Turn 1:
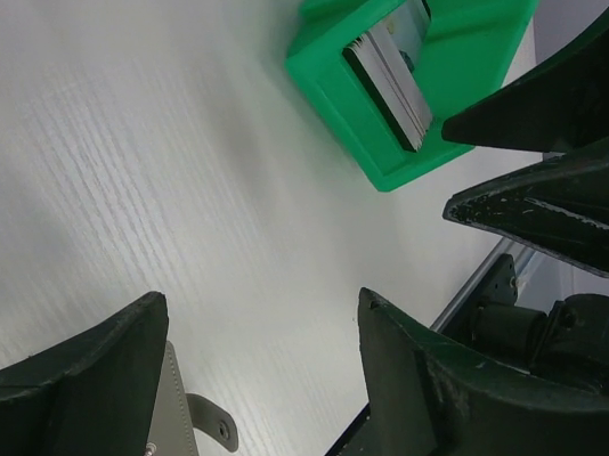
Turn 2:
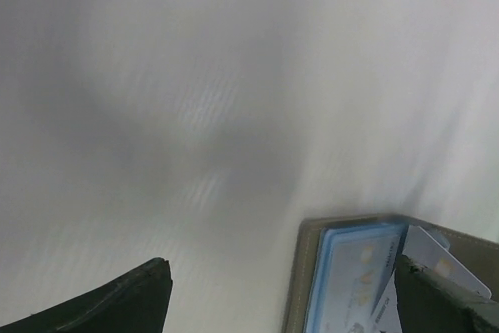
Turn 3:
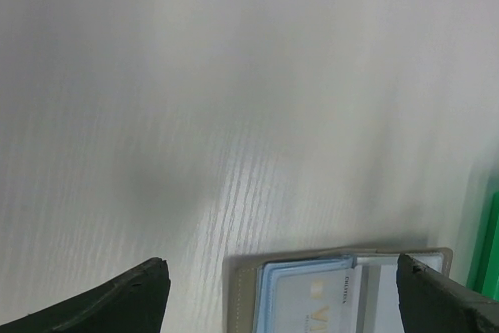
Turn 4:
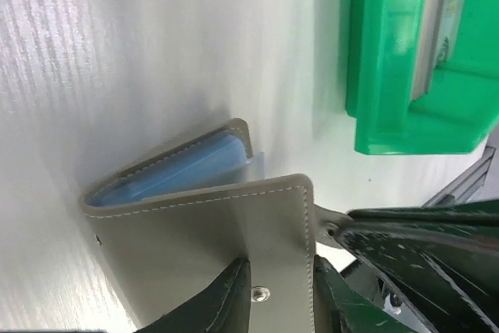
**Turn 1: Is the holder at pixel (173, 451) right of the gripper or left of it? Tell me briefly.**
Left, no doubt.

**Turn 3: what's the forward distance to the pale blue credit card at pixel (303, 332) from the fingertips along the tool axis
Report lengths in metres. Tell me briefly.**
Roughly 0.020 m.

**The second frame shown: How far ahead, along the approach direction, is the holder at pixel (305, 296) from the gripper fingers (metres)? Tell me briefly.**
I'd say 0.036 m.

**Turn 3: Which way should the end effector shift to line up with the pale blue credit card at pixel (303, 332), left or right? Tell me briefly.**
I'd say right.

